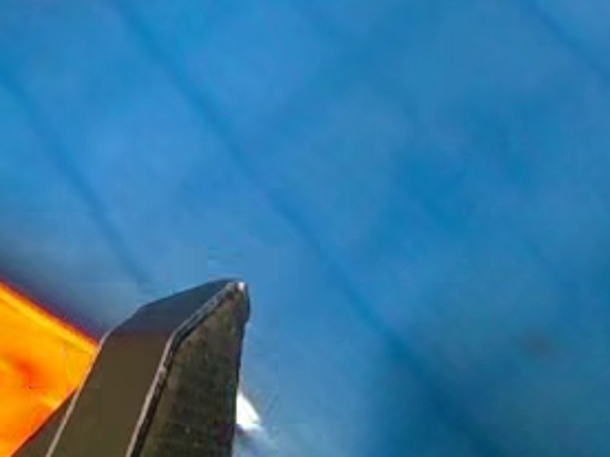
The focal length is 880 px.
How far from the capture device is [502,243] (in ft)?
0.436

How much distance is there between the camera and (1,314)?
13.4cm

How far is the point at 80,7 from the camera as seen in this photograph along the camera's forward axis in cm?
16.8

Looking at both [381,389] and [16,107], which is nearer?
[381,389]

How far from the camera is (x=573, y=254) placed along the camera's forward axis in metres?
0.129

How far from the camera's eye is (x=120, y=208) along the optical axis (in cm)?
15.1

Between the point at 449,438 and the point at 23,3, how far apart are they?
0.378 ft

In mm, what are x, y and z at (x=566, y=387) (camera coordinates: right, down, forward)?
(37, 23, 122)

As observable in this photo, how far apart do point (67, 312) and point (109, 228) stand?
0.016 meters

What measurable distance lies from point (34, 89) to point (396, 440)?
9.3 centimetres

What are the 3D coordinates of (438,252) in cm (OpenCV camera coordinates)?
(2.1, 0.4, 13.5)

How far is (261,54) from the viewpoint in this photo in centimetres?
15.6

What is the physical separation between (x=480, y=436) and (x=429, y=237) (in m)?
0.032

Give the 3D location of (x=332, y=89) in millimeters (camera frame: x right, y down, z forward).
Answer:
(5, -24, 150)

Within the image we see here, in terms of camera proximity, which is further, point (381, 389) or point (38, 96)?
point (38, 96)

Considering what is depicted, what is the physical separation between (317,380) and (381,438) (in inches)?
0.52

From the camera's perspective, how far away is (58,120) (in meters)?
0.161

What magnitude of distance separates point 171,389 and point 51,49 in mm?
109

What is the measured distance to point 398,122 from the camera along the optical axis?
0.145 m

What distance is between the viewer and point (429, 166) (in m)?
0.141
